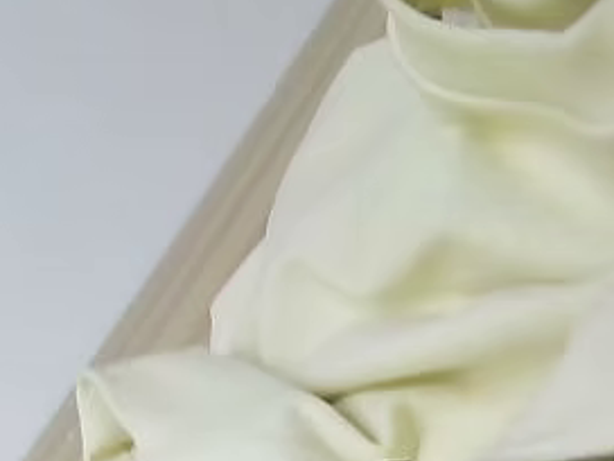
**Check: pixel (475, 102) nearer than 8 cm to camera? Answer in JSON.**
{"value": false}

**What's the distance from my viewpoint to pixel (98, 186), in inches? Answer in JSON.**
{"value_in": 25.5}

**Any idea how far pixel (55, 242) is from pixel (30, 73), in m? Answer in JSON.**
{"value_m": 0.135}

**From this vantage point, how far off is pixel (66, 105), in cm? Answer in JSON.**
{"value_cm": 65.4}

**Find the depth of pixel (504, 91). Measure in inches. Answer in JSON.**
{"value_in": 6.3}

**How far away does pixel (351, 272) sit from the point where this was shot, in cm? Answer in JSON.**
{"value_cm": 19.4}

